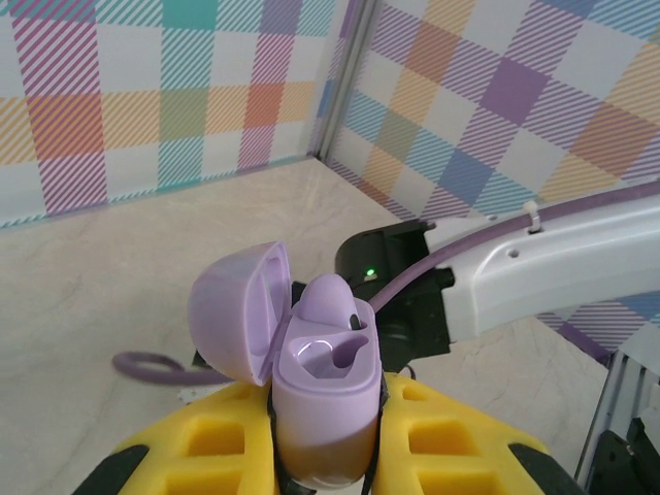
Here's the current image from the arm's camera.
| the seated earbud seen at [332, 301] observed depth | 8.9 centimeters. |
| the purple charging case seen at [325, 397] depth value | 6.6 centimeters. |
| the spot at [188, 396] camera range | 41.9 centimeters. |
